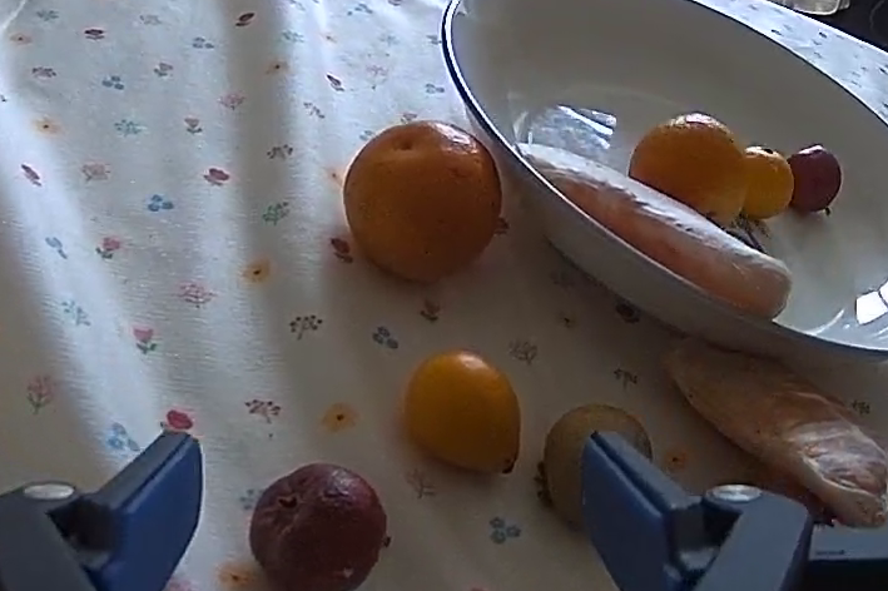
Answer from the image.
If you crop this photo a little at a time from the bottom edge, which of the large orange located at <422, 192> or the dark red fruit located at <318, 520> gets cut off first?
1: the large orange
2: the dark red fruit
Answer: 2
After turning the picture upside down, would the large orange located at <422, 192> end up nearer the top edge than the dark red fruit located at <318, 520>?
1: no
2: yes
Answer: 1
